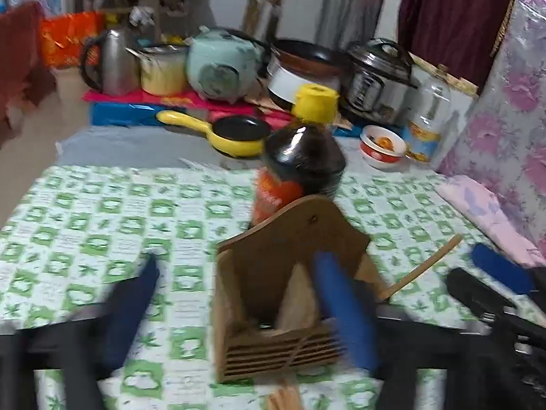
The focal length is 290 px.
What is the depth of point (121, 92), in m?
0.88
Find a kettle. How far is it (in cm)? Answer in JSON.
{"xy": [114, 74], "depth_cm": 84.2}
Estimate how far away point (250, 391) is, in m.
0.25
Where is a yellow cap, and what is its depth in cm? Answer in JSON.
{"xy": [316, 105], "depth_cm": 21.2}
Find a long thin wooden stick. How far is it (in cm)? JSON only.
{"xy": [401, 284], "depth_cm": 19.7}
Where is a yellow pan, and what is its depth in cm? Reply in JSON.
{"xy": [233, 135], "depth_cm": 64.6}
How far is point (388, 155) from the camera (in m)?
0.64
